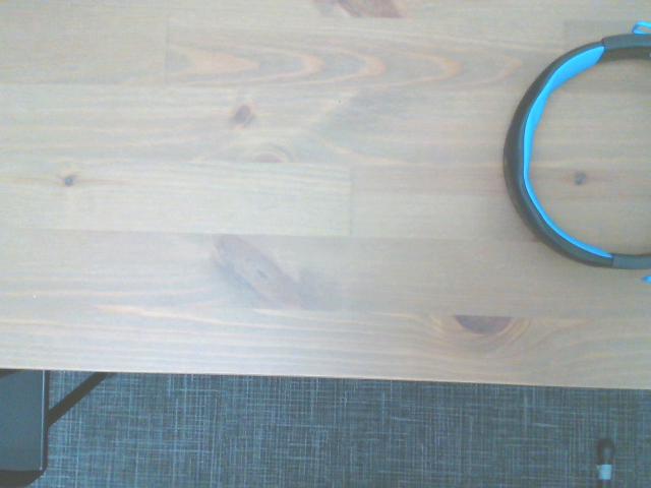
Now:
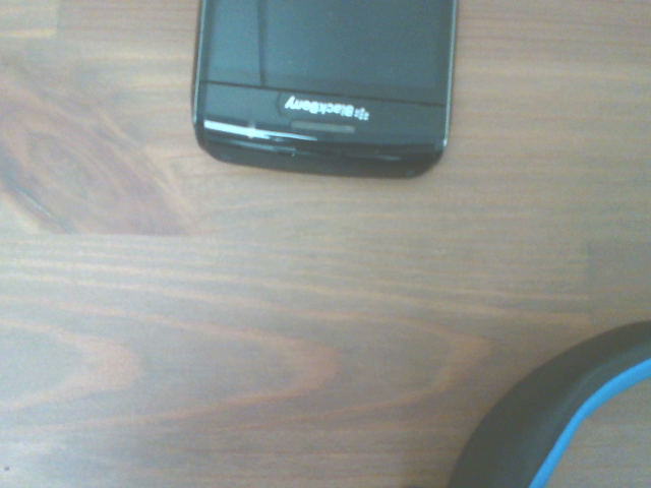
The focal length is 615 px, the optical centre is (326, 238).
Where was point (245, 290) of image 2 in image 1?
[424, 38]
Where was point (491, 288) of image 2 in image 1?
[523, 37]
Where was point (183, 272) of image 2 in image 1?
[401, 32]
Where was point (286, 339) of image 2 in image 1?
[440, 57]
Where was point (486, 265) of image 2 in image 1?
[522, 29]
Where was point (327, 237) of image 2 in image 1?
[456, 18]
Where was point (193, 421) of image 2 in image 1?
[405, 86]
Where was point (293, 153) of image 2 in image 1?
out of view
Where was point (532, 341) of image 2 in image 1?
[540, 58]
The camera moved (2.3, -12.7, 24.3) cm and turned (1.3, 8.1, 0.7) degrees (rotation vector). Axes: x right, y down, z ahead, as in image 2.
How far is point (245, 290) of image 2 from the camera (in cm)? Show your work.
Match in image 1: (424, 38)
Lens distortion: small
With the camera's turn undone = (424, 38) rotated by (-1.3, -8.1, -0.7) degrees = (334, 55)
Shift in y = 55 - 290 = -235 px
Pixels from centre = 55 - 238 = -183 px
Depth = (focal length × move down - pixels from centre × move ahead) / shift = (615 × (-12.7) - (-183) × 24.3) / (-235) = (-7810.5 - (-4446.9)) / (-235) = -3363.6 / (-235) = 14.3 cm
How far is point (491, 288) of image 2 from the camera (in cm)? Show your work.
Match in image 1: (523, 37)
Lens distortion: small
With the camera's turn undone = (523, 37) rotated by (-1.3, -8.1, -0.7) degrees = (427, 57)
Shift in y = 57 - 288 = -231 px
Pixels from centre = 57 - 238 = -181 px
Depth = (focal length × move down - pixels from centre × move ahead) / shift = (615 × (-12.7) - (-181) × 24.3) / (-231) = (-7810.5 - (-4398.3)) / (-231) = -3412.2 / (-231) = 14.8 cm
